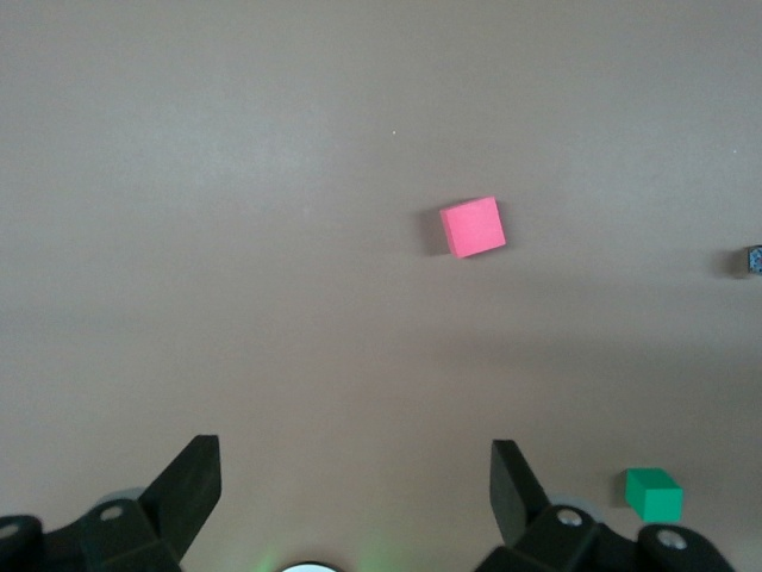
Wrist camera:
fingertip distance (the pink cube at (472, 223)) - 421 millimetres
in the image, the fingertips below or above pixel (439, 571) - above
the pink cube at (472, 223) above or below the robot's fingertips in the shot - above
